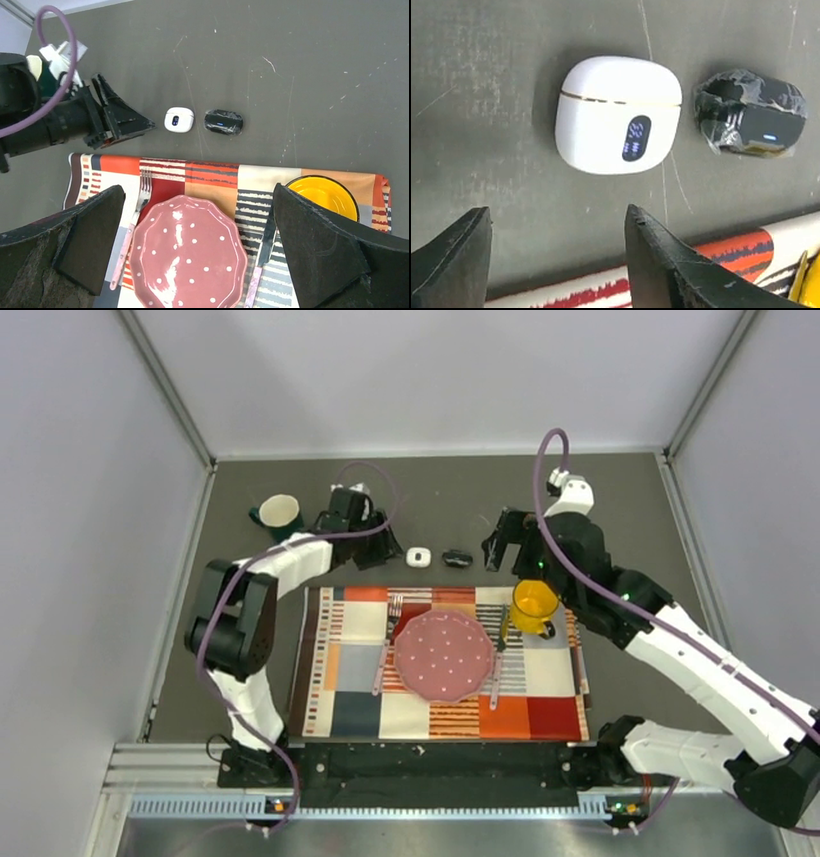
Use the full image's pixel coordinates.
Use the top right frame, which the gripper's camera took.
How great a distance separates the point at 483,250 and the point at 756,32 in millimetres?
178

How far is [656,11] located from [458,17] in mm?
86

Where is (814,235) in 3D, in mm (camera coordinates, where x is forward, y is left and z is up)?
(313, -127, -52)

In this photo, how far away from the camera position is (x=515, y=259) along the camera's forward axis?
0.188m

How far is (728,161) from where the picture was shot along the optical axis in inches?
10.11

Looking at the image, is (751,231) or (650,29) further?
(751,231)

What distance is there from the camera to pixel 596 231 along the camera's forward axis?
0.212 metres

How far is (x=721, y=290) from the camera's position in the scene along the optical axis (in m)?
0.087

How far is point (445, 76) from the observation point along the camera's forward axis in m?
0.148

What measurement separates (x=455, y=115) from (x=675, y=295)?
0.333 ft

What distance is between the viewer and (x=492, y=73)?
6.24 inches

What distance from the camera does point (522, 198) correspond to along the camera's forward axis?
181 mm

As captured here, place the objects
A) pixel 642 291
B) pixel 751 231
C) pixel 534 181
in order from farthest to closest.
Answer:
pixel 751 231, pixel 534 181, pixel 642 291

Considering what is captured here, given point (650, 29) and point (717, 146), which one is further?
point (717, 146)

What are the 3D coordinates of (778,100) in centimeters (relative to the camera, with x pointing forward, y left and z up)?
(22.5, -7.5, 2.5)

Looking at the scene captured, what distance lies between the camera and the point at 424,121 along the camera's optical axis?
0.148 meters

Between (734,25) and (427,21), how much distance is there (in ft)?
0.483
